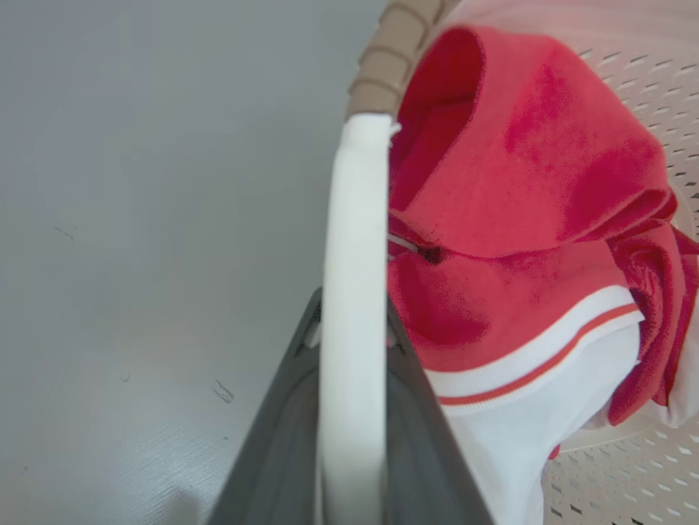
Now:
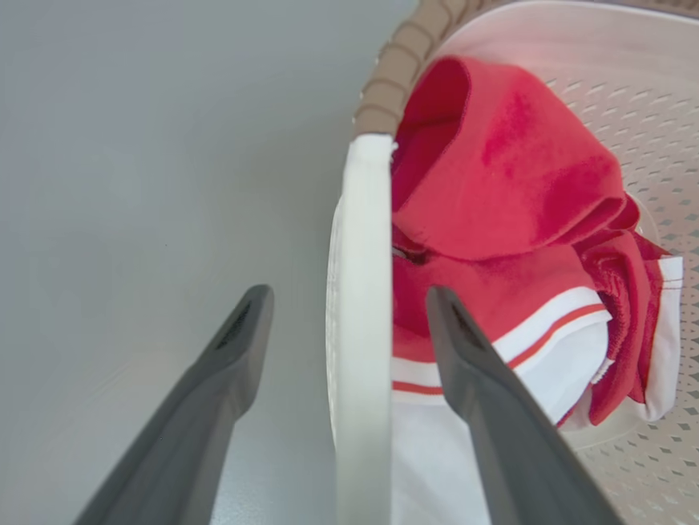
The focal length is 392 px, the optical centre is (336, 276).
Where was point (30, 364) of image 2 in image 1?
[111, 235]
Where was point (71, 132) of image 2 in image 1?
[134, 104]
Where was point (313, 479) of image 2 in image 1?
[276, 314]
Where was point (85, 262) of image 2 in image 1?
[142, 178]
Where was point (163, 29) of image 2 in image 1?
[186, 45]
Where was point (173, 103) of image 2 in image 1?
[192, 88]
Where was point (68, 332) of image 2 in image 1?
[133, 218]
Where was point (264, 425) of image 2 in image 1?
[246, 278]
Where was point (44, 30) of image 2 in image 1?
[118, 45]
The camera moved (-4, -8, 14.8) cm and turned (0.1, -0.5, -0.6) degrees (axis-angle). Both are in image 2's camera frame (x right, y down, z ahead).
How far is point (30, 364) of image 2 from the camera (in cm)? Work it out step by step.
Match in image 1: (111, 235)
Lens distortion: too large to triangulate
Estimated depth ≈ 18.6 cm
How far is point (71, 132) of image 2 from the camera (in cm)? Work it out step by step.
Match in image 1: (134, 104)
Lens distortion: small
Without the rotation = (134, 104) rotated by (-0.1, 0.5, 0.6) degrees = (140, 103)
Parallax in x = 140 - 71 = 69 px
Pixels from centre = 140 - 336 = -196 px
Depth = (focal length · move right - pixels from centre · move ahead) / parallax = (392 · (-4) - (-196) · 14.8) / 69 = (-1568 - (-2900.8)) / 69 = 1332.8 / 69 = 19.3 cm
